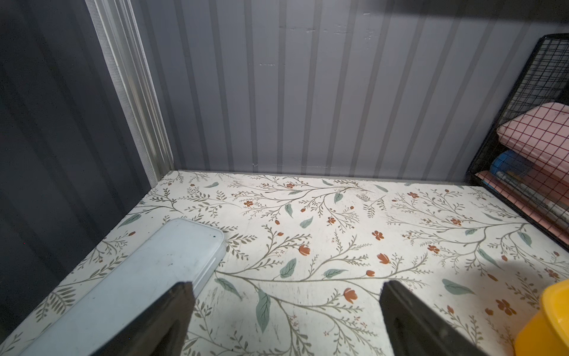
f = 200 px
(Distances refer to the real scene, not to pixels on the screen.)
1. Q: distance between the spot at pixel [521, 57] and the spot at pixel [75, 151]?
719 mm
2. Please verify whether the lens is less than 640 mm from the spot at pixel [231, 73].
yes
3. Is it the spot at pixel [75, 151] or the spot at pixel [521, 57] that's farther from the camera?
the spot at pixel [521, 57]
